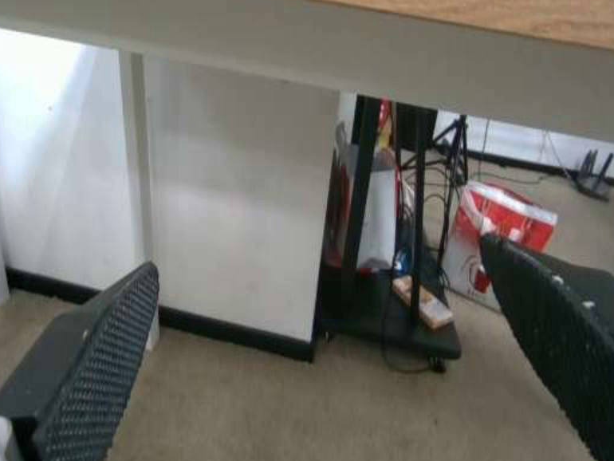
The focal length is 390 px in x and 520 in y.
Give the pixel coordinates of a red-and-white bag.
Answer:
(501, 228)

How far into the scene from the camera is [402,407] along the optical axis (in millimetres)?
991

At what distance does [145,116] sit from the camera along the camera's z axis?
80.5cm

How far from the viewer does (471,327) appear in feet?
4.236

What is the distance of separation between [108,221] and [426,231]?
4.222 ft

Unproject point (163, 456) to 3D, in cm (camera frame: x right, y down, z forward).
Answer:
(-29.9, 35.2, 78.6)

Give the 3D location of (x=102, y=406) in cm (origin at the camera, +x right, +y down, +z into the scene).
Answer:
(-4.5, 2.9, 8.3)

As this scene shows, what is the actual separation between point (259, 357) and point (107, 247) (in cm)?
46.6

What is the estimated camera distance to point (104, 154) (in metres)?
0.926

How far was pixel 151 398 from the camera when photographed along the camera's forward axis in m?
0.888

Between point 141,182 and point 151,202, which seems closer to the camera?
point 141,182

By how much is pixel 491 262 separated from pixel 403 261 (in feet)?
4.200

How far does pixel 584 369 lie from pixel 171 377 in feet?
3.211

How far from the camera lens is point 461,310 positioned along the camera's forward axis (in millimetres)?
1352

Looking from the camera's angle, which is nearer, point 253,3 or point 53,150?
point 253,3

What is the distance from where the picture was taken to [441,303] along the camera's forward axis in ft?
3.884

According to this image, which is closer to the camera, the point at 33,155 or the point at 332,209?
the point at 33,155

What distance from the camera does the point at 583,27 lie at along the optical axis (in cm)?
17.6
